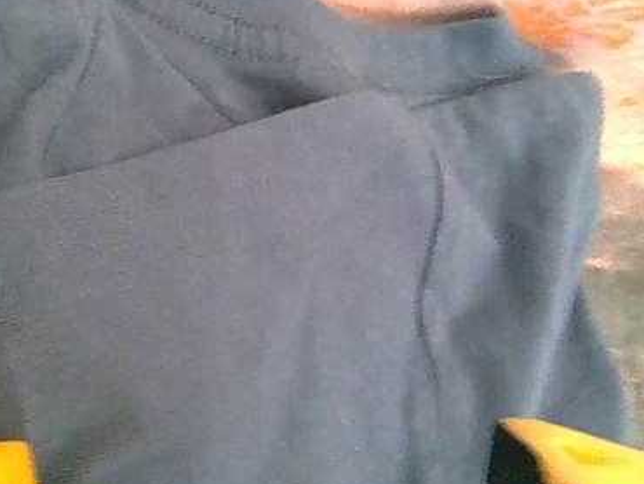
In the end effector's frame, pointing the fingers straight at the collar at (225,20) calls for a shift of 0.7 centimeters left and 4.4 centimeters up.
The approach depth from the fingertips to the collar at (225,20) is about 7.6 centimeters.
